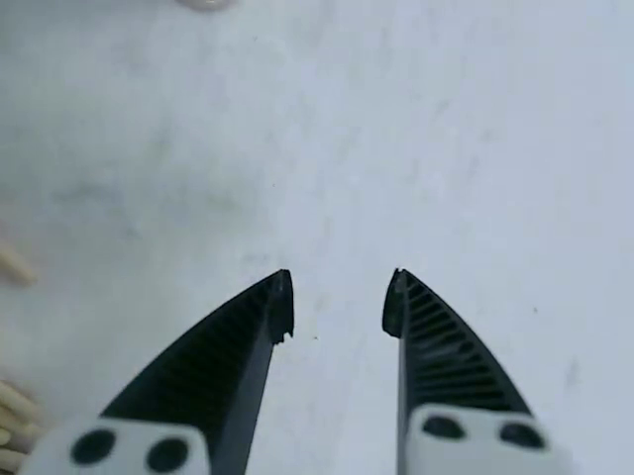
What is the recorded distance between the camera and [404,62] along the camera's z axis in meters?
0.252

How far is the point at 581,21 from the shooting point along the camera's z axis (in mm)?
307

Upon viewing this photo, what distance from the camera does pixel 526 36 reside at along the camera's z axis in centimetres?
28.8

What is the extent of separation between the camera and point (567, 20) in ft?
0.990

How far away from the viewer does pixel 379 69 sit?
24.6 centimetres

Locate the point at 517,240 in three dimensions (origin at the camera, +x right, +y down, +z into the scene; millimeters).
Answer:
(119, 2, 278)

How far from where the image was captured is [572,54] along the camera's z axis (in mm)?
302

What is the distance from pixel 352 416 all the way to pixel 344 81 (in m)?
0.174

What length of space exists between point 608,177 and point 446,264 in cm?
14.7

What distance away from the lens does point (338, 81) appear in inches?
9.34

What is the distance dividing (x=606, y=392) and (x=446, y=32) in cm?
25.2

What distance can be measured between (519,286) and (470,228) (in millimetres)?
50

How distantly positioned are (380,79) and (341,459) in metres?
0.201

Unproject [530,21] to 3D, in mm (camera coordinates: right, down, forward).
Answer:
(132, -140, 289)

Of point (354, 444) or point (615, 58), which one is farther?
point (615, 58)

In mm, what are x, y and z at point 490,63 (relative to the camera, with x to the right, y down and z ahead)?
(101, -107, 275)

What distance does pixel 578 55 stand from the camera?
30.4 cm

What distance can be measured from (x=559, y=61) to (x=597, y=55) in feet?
0.128

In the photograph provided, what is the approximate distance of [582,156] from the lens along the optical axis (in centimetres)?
30.2
